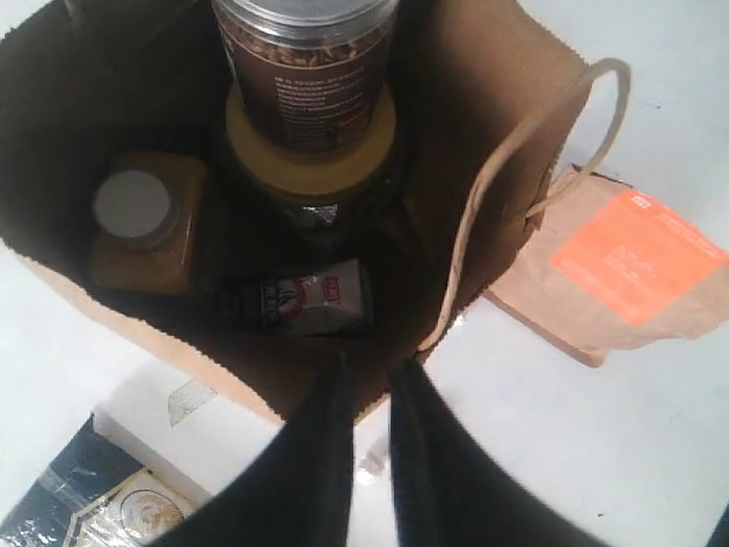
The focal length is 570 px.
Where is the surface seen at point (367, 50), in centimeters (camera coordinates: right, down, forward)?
(0.1, -8.1, 20.4)

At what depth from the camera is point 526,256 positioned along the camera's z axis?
363 millimetres

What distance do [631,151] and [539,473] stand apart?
0.926ft

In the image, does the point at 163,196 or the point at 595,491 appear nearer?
the point at 163,196

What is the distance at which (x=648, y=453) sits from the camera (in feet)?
1.449

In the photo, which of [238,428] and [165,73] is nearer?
[165,73]

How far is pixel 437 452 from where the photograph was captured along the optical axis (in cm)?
8.7

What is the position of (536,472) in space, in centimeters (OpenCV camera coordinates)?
(12.8, 14.8, 43.6)

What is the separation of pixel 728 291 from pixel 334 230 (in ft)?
0.681

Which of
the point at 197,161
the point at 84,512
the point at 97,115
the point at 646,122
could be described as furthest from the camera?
the point at 646,122

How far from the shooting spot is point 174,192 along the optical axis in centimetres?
30.1

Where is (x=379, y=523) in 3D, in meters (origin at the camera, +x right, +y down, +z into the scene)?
(0.011, 0.180, 0.423)

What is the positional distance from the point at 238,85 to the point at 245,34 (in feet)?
0.176

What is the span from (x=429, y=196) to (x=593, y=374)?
0.212 m

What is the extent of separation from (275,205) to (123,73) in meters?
0.099

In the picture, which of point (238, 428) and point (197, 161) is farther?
point (238, 428)

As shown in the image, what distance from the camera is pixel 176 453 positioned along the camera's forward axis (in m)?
0.424

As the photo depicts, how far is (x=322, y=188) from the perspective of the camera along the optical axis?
29.4 centimetres

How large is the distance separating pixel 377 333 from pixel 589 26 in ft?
1.195

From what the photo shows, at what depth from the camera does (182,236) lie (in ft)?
0.985

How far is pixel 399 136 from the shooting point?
312mm

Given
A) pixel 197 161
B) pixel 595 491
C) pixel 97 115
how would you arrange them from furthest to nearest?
1. pixel 595 491
2. pixel 197 161
3. pixel 97 115

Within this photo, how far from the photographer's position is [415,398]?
0.344 feet
